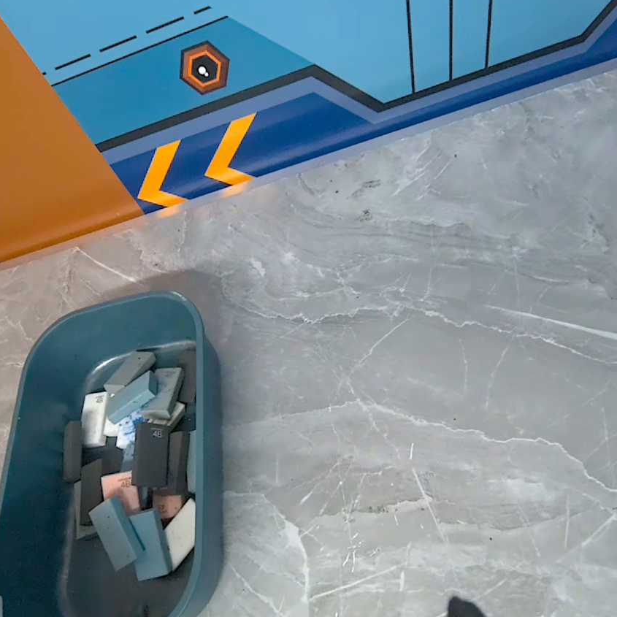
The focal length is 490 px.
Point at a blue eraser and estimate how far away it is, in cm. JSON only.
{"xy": [120, 540], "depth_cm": 34.9}
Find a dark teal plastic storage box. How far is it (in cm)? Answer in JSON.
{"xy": [52, 577], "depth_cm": 38.7}
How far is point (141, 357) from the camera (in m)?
0.448
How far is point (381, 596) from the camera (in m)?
0.332
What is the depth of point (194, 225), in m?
0.524
